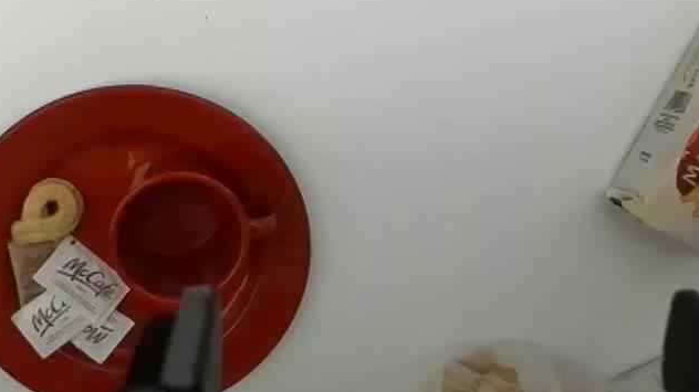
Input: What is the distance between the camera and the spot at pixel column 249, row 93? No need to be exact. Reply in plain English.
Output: Around 23 inches.
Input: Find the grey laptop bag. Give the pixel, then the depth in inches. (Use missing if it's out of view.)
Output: missing
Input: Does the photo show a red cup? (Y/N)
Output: Y
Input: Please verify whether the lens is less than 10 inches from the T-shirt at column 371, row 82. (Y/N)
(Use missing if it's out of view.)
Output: missing
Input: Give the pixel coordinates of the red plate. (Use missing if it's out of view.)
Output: column 253, row 320
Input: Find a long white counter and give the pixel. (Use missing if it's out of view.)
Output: column 396, row 87
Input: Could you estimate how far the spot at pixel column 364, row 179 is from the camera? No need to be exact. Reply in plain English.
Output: About 25 inches from the camera.
